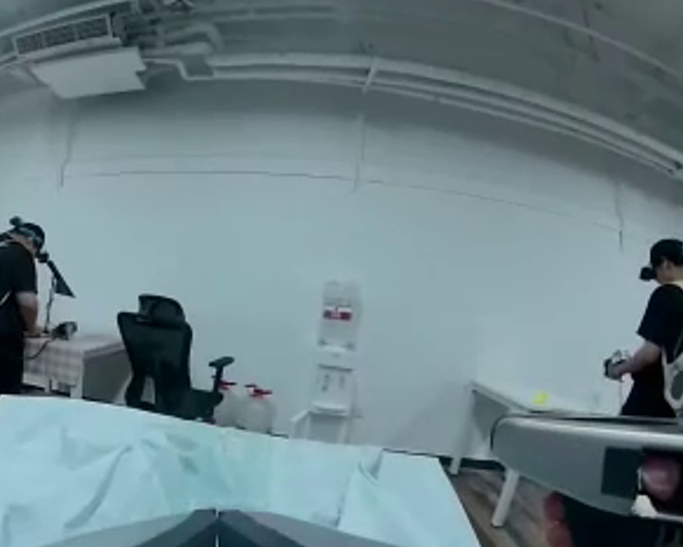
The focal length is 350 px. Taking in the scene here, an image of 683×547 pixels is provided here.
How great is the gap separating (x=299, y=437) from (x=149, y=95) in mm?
3108

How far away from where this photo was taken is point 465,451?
8.781 feet

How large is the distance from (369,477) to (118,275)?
8.847ft

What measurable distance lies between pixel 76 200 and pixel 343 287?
7.880ft

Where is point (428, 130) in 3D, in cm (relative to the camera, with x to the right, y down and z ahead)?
(73.0, -114.7, 297.4)

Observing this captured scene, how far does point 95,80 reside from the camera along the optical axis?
229.7cm

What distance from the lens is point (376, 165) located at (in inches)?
113.15

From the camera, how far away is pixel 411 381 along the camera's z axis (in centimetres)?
269.2

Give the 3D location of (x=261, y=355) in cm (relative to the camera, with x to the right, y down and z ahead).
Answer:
(-57.6, 61.1, 256.4)

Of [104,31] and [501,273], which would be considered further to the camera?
[501,273]

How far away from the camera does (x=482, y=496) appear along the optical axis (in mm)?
2255

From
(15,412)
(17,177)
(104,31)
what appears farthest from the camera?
(17,177)

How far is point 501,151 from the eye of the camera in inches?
119.23

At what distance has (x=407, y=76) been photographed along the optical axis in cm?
250.8

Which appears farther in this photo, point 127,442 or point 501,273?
point 501,273

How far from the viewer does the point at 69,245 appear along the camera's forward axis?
2.464 m

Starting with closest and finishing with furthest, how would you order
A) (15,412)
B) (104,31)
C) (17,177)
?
(15,412) → (104,31) → (17,177)

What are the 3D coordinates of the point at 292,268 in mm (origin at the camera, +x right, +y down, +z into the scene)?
(-360, -40, 2679)

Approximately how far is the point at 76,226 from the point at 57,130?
1.060m

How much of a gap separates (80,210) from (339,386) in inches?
102.42

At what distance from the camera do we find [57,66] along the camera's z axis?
2.021m

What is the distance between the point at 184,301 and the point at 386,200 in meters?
1.736

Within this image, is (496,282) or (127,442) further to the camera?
(496,282)
